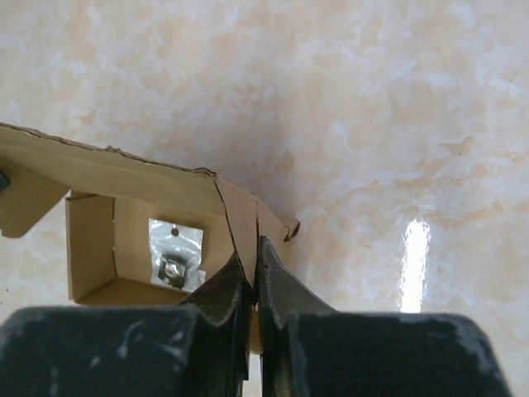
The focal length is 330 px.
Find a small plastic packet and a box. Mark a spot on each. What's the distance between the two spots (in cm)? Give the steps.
Small plastic packet: at (175, 243), depth ≈ 28.5 cm
Box: at (37, 175), depth ≈ 21.6 cm
Difference in the image plane ≈ 9.2 cm
Depth difference = 28.5 − 21.6 = 6.9 cm
Straight-line distance = √(difference in the image plane² + depth difference²) = √(9.2² + 6.9²) = 11.5 cm
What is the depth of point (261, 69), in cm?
29.6
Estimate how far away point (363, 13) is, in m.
0.278
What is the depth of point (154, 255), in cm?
29.2
